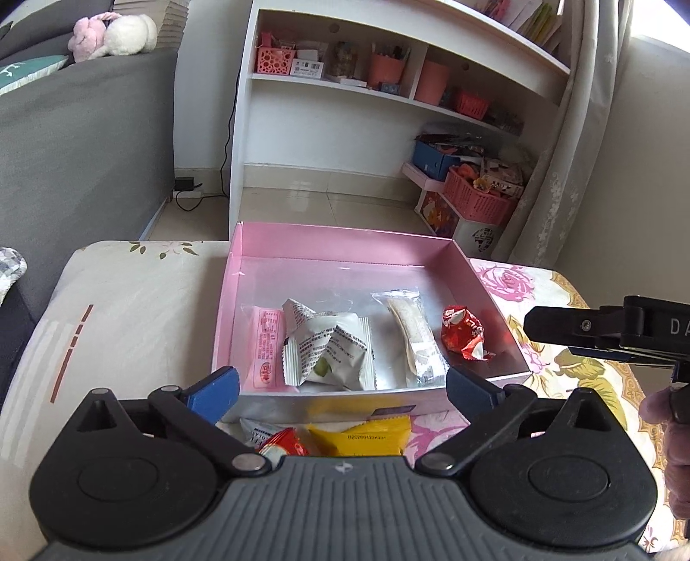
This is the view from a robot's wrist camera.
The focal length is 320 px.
more distant of the surface at [164, 289] / the surface at [533, 106] = surface at [533, 106]
the surface at [275, 305] / the surface at [533, 106] distance (centimetres) = 119.0
the surface at [239, 433] or the surface at [275, 305] farther away = surface at [275, 305]
camera range to the surface at [193, 442] (centimetres) = 6.6
camera-to-surface at [383, 180] distance (centimetres) = 125.7
depth at the surface at [548, 217] (centimetres) = 78.0
Euclidean the surface at [548, 217]–the surface at [239, 433] (centimetres) = 94.2
